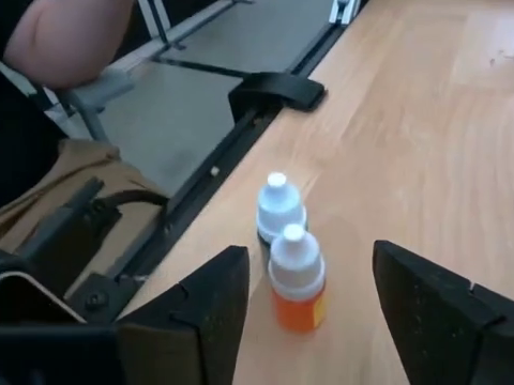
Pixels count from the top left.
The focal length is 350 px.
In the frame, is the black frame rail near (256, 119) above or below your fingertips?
Above

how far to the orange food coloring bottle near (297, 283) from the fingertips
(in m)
0.012m

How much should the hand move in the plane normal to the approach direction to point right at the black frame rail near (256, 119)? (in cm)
Left 2.5cm and up 2.3cm

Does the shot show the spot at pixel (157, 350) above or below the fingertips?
Below

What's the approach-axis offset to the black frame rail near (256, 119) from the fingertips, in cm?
12.7cm

